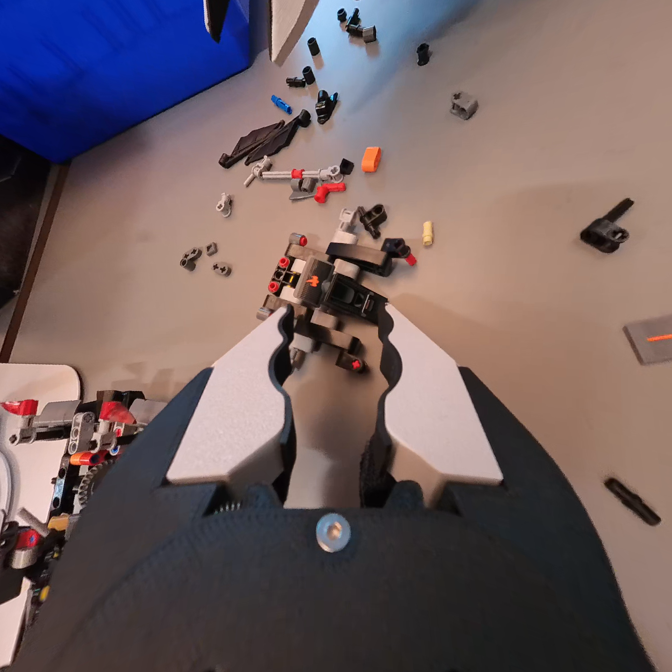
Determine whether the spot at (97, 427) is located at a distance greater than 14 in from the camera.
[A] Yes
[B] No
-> [B]
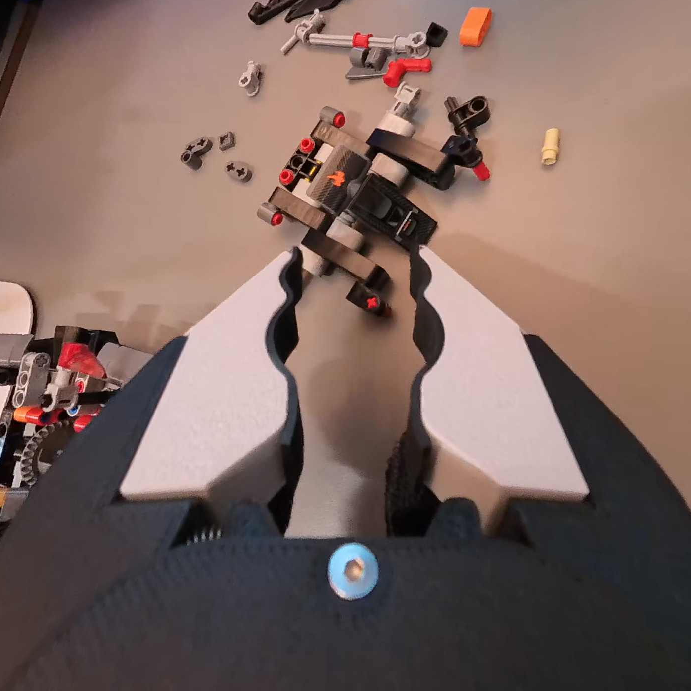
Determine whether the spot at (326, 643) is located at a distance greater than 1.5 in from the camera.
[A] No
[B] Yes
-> [B]
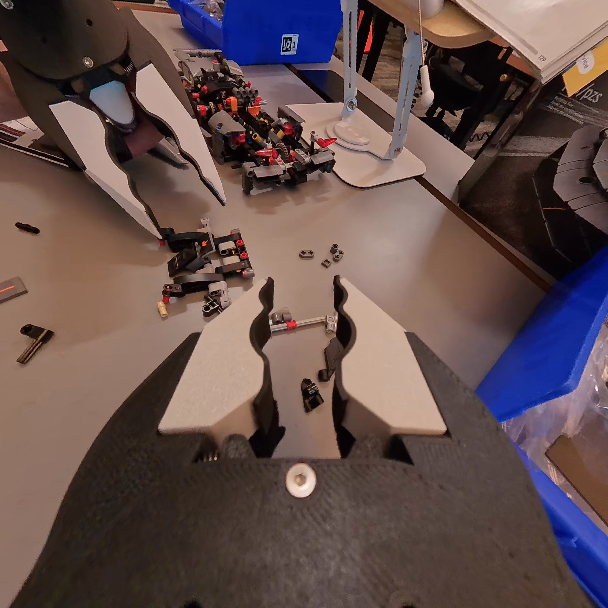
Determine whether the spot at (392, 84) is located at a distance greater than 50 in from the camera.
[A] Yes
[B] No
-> [A]
